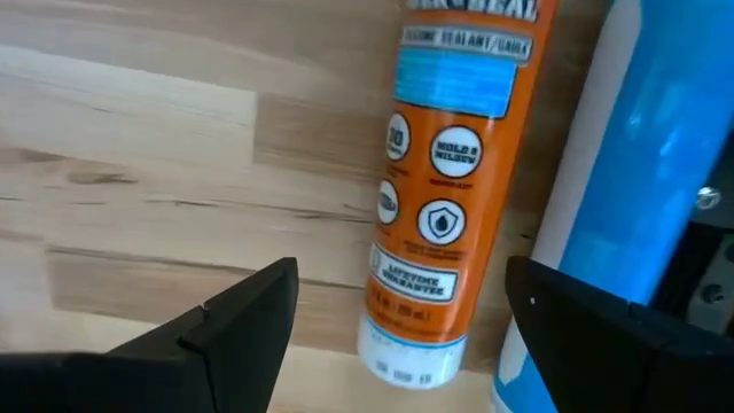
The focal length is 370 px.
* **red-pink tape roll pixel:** no red-pink tape roll in this image
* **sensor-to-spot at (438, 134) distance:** 5 in
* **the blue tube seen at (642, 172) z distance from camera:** 5 in
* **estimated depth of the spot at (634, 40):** 5 in
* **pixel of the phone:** can't see any phone
